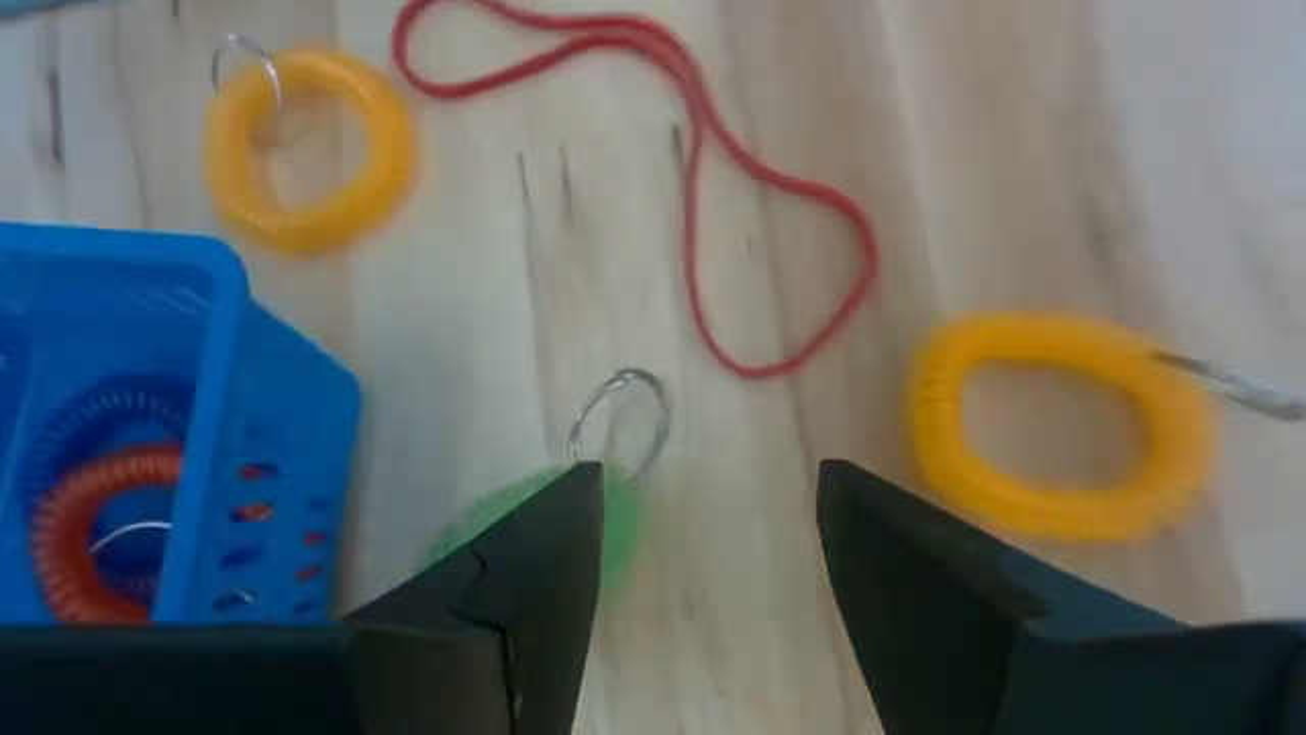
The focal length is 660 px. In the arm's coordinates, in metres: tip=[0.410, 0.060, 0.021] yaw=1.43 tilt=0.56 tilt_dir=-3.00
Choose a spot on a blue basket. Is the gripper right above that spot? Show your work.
Blue basket: at (129, 305)
Where the gripper would land: (730, 491)
Gap right in the picture: about -0.107 m
Gap up in the picture: about 0.033 m
Picture right, in the arm's axes = (cos(yaw), sin(yaw)) = (cos(1.43), sin(1.43)) = (0.140, 0.990)
Picture up, in the arm's axes = (-sin(yaw), cos(yaw)) = (-0.990, 0.140)
Move = gap right * picture right + gap up * picture up = -0.107 * (0.140, 0.990) + 0.033 * (-0.990, 0.140) = (-0.048, -0.101) m
Target = tip + move = (0.410, 0.060) + (-0.048, -0.101) = (0.362, -0.041) m
Length of the move = sqrt((-0.048)^2 + (-0.101)^2) = 0.112 m
Lined up (within 0.02 m)? 0.112 >= 0.02, so no
